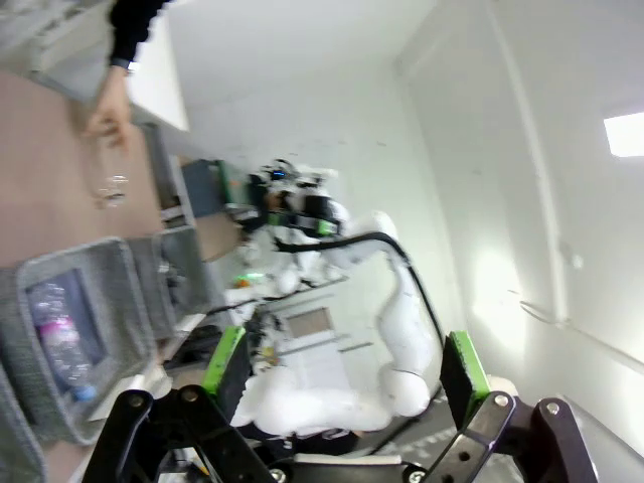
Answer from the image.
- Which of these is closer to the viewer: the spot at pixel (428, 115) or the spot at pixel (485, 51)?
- The spot at pixel (485, 51)
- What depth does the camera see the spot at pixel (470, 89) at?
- 2.28 m
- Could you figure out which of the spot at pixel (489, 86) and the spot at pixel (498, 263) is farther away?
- The spot at pixel (498, 263)
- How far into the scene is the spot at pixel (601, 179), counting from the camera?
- 1.39 m
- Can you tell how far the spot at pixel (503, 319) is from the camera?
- 2.74 m
